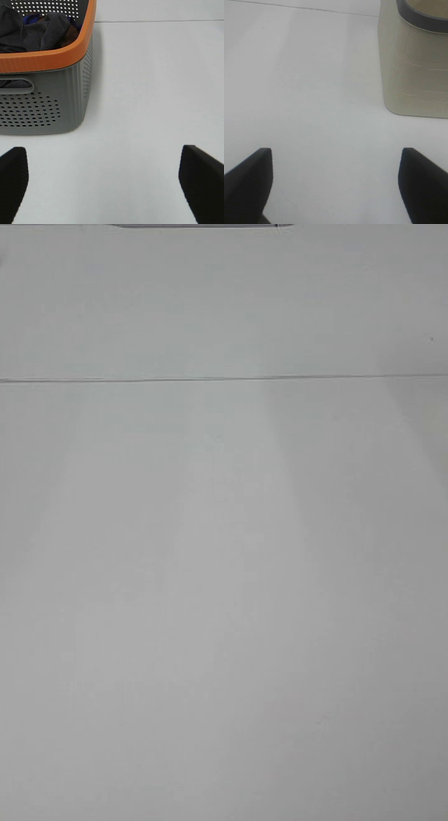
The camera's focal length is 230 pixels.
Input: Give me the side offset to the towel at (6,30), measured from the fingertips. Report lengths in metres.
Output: Left: 0.185 meters.
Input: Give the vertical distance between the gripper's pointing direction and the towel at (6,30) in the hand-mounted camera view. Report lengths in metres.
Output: Up: 0.041 meters.
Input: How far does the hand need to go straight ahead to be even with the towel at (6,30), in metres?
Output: 0.379 meters.
